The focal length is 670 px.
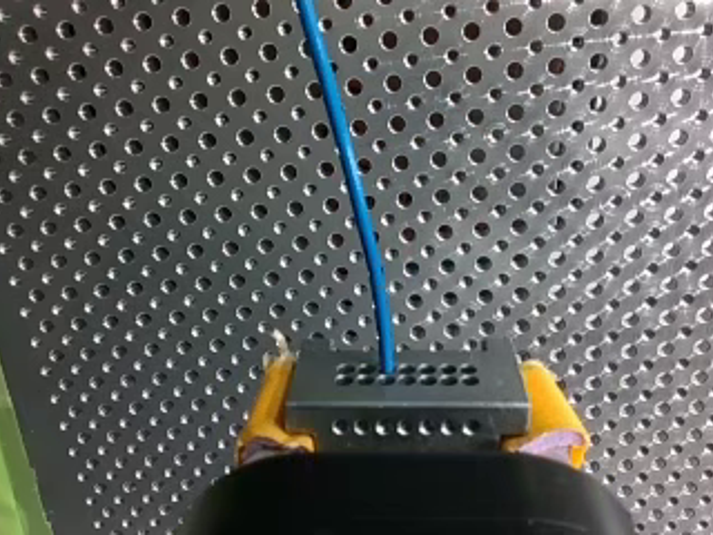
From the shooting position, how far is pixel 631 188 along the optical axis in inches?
13.57

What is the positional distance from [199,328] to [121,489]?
136mm

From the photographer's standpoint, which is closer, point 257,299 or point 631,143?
point 631,143

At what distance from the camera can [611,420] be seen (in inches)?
15.60

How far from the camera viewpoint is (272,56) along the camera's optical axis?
346 millimetres

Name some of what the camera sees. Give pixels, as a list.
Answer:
- black connector (408,377)

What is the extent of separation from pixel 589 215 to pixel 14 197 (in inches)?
12.36

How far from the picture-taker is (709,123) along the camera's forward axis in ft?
1.08

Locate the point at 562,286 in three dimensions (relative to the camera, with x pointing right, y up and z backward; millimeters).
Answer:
(116, -11, -372)

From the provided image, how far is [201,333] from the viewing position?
1.338 feet

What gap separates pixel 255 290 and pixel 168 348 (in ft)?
0.22

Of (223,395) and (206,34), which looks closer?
(206,34)

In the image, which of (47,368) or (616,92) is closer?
(616,92)

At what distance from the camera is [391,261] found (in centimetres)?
37.4

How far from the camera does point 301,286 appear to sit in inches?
15.20

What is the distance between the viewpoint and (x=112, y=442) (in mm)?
442

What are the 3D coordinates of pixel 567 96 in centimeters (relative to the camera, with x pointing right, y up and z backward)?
(10.5, 8.5, -33.2)

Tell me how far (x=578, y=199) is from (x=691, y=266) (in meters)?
0.07
